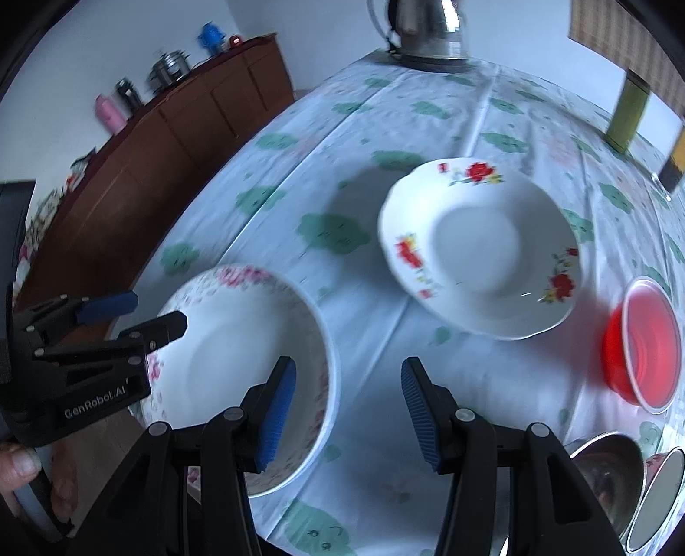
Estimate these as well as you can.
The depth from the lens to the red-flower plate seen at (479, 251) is 207 mm.
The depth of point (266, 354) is 194 mm.
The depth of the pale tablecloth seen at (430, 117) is 315 mm.
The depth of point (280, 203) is 274 mm.
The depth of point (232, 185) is 311 mm.
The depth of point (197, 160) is 1582 mm.
